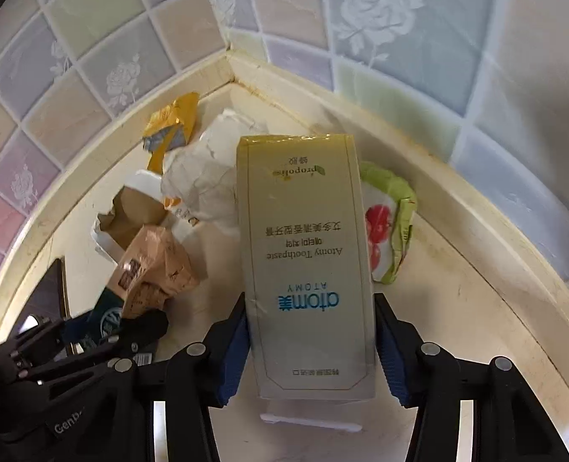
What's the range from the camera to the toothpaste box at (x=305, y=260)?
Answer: ~97 mm
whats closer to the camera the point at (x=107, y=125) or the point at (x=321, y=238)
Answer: The point at (x=321, y=238)
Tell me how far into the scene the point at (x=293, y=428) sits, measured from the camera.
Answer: ~129 mm
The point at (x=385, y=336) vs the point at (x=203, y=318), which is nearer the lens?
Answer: The point at (x=385, y=336)
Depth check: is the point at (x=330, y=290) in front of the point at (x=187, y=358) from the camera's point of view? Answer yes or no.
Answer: No
